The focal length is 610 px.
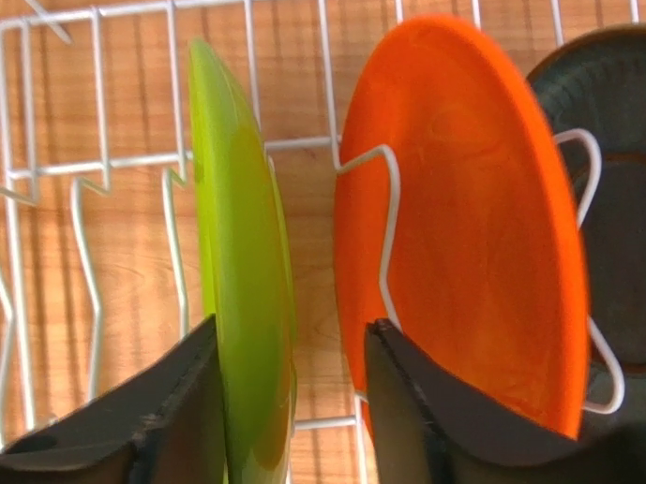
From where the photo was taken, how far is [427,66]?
0.525ft

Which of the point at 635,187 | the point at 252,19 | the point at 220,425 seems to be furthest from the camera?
the point at 252,19

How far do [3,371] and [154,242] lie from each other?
0.09m

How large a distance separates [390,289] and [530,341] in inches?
2.74

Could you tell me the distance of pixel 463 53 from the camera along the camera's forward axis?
0.14m

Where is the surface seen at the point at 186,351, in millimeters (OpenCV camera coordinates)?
(-26, 21, 114)

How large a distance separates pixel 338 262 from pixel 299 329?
0.04 meters

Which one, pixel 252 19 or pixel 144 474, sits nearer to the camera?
pixel 144 474

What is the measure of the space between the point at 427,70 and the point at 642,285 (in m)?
0.09

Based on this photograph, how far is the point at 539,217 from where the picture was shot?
0.12 meters

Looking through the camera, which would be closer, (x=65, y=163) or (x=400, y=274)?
(x=400, y=274)

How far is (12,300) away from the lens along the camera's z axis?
258 mm

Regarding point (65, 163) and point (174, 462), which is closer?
point (174, 462)

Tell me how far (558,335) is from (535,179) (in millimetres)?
31

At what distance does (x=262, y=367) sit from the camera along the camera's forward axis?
0.12 m

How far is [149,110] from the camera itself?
0.26 meters

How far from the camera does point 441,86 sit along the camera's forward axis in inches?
6.10

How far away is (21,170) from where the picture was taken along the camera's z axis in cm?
25.4

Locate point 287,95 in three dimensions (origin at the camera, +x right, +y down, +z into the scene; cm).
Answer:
(-1.6, -6.3, 26.1)

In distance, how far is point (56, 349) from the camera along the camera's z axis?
259 millimetres

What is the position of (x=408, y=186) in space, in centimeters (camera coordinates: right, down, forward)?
(2.5, -1.6, 17.8)

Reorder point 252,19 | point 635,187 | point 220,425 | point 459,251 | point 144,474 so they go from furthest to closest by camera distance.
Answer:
point 252,19 > point 635,187 > point 459,251 > point 220,425 > point 144,474

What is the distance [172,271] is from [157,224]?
0.02 metres
